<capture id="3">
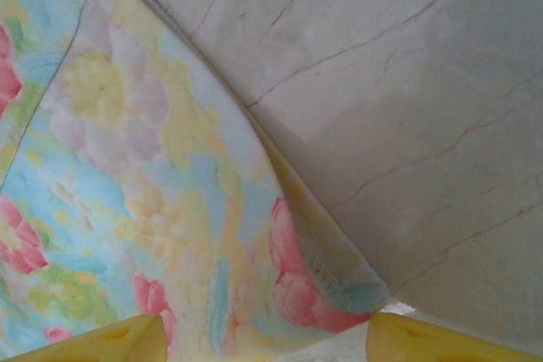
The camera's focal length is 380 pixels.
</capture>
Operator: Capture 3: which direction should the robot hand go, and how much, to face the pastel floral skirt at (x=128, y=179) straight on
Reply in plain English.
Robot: 4.7 centimetres left and 1.8 centimetres up should do it.
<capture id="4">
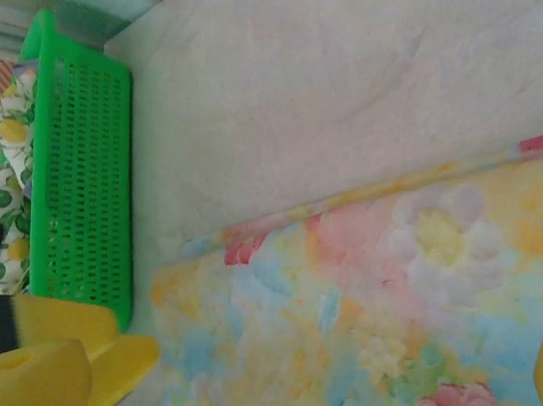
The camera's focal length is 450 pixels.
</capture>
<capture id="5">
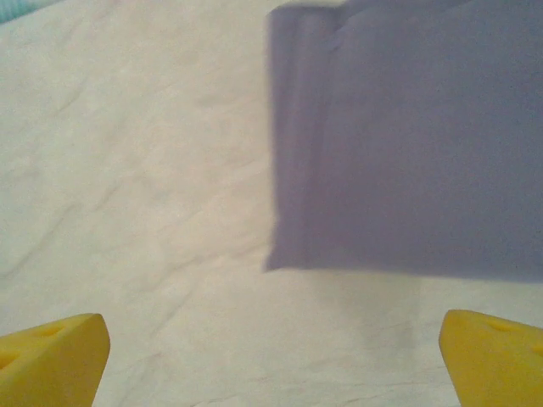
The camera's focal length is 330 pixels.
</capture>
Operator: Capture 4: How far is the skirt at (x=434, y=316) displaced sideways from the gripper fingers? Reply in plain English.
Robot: Around 5.2 centimetres right.
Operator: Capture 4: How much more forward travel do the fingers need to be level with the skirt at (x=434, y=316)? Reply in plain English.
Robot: 7.3 centimetres.
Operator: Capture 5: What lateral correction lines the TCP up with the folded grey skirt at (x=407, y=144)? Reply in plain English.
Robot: 8.4 centimetres right, more or less.
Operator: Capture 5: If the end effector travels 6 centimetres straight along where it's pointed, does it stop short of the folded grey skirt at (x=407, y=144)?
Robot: Yes
